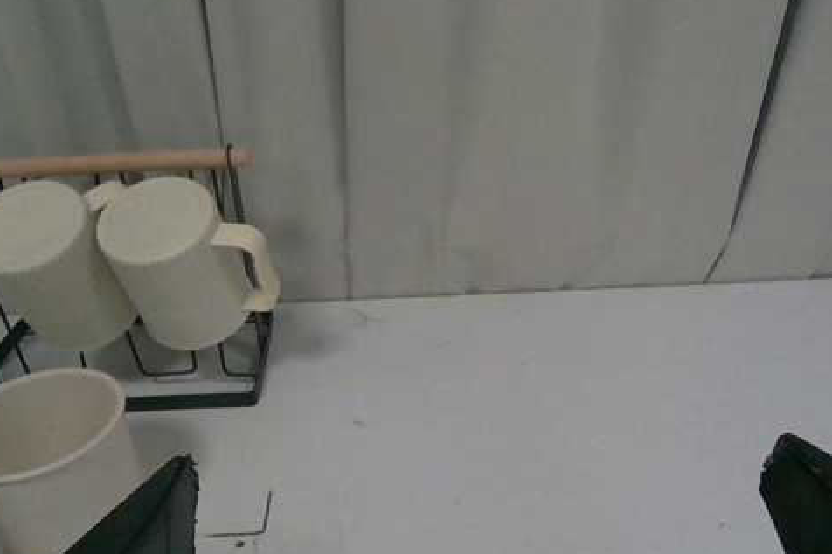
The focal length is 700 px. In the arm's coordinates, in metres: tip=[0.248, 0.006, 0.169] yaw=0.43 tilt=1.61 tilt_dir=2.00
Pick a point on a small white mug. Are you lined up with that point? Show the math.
Small white mug: at (32, 235)
Where the gripper would land if it went straight down: below the picture
Error right in the picture: about -0.237 m
Error up in the picture: about 0.316 m
Picture right, in the arm's axes = (cos(yaw), sin(yaw)) = (cos(0.43), sin(0.43)) = (0.909, 0.417)
Picture up, in the arm's axes = (-sin(yaw), cos(yaw)) = (-0.417, 0.909)
Move = error right * picture right + error up * picture up = -0.237 * (0.909, 0.417) + 0.316 * (-0.417, 0.909) = (-0.347, 0.188) m
Goal = tip + move = (0.248, 0.006) + (-0.347, 0.188) = (-0.099, 0.194) m
Distance to move = sqrt((-0.347)^2 + 0.188^2) = 0.395 m
Lined up (within 0.02 m)? 0.395 >= 0.02, so no
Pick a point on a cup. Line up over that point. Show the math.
Cup: at (32, 439)
Where the gripper would land if it went straight down: below the picture
Error right in the picture: about -0.238 m
Error up in the picture: about 0.256 m
Picture right, in the arm's axes = (cos(yaw), sin(yaw)) = (cos(0.43), sin(0.43)) = (0.909, 0.417)
Picture up, in the arm's axes = (-sin(yaw), cos(yaw)) = (-0.417, 0.909)
Move = error right * picture right + error up * picture up = -0.238 * (0.909, 0.417) + 0.256 * (-0.417, 0.909) = (-0.323, 0.133) m
Goal = tip + move = (0.248, 0.006) + (-0.323, 0.133) = (-0.075, 0.139) m
Distance to move = sqrt((-0.323)^2 + 0.133^2) = 0.349 m
Lined up already (within 0.02 m)? 0.349 >= 0.02, so no
